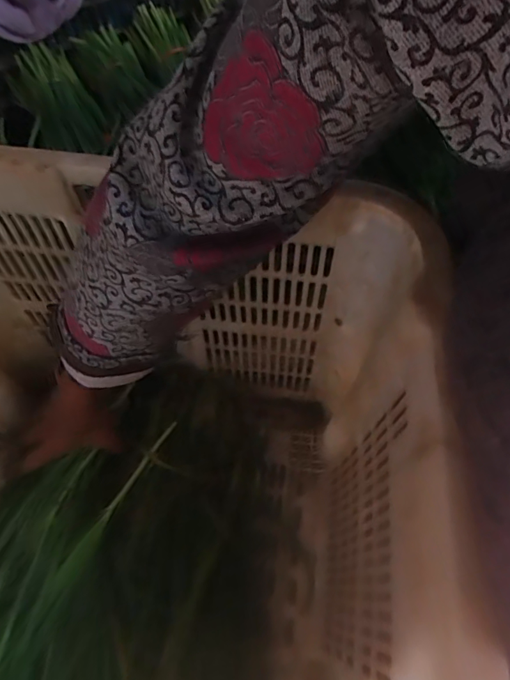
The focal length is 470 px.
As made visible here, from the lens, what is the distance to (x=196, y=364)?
24.02 inches

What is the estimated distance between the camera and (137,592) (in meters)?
0.497

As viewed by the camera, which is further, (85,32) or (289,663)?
(85,32)

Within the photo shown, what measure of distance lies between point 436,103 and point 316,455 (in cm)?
50.9

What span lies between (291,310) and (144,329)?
0.162 m

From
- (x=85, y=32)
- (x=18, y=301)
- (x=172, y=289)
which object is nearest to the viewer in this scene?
(x=172, y=289)

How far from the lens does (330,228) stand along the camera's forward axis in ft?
1.220

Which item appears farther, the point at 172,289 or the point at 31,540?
the point at 31,540

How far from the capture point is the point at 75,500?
536mm

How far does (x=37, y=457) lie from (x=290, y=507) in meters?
0.296

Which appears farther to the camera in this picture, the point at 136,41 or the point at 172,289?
the point at 136,41

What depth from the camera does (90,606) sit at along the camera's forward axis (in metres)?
0.490

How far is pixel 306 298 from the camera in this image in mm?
460

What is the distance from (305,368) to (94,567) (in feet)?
0.983

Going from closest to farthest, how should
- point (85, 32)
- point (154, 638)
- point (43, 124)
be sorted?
point (154, 638), point (43, 124), point (85, 32)

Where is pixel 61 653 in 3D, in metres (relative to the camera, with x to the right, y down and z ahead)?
(-0.172, 0.279, 0.475)

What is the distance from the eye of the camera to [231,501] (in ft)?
1.850

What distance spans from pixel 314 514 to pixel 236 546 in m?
0.100

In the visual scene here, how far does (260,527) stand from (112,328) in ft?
1.040

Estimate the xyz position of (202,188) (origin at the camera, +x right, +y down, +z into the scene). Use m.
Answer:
(-0.028, -0.084, 0.256)

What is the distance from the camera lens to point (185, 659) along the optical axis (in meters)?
0.489

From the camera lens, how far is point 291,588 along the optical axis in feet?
1.810

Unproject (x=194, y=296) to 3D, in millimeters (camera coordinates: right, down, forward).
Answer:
(-43, -33, 349)
